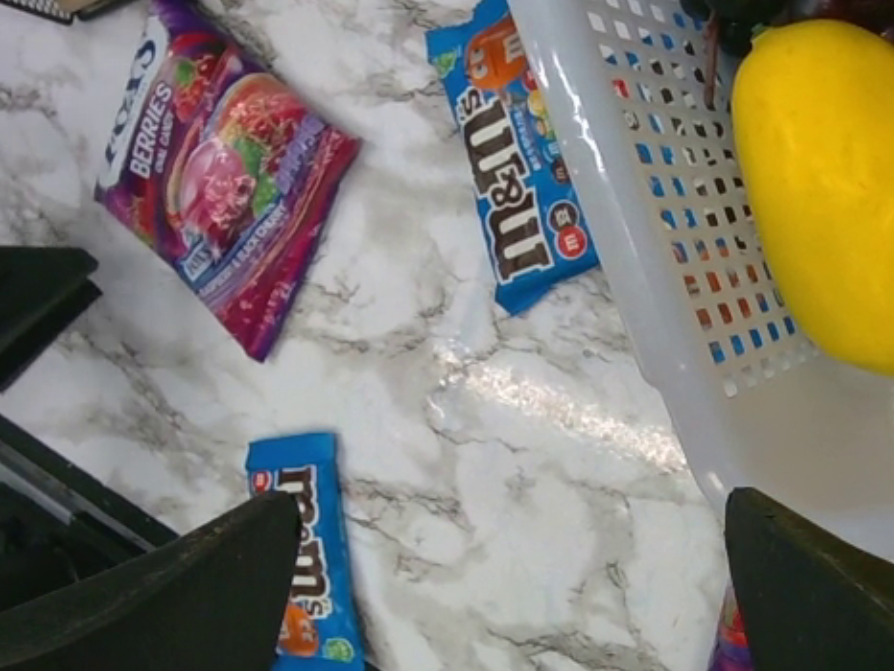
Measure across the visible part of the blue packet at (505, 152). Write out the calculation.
Physical size ≈ 11.9 cm
Opposite edges: (463, 26), (550, 286)
Size in pixels = sqrt((550 - 463)^2 + (286 - 26)^2) = 274 px
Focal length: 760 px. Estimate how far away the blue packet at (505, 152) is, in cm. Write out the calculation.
Depth = focal length * physical size / size in pixels = 760 * 11.9 / 274 = 33.0 cm
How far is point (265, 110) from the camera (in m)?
0.366
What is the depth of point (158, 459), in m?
0.480
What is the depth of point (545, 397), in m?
0.348
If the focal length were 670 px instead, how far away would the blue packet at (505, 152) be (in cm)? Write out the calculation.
Depth = focal length * physical size / size in pixels = 670 * 11.9 / 274 = 29.1 cm
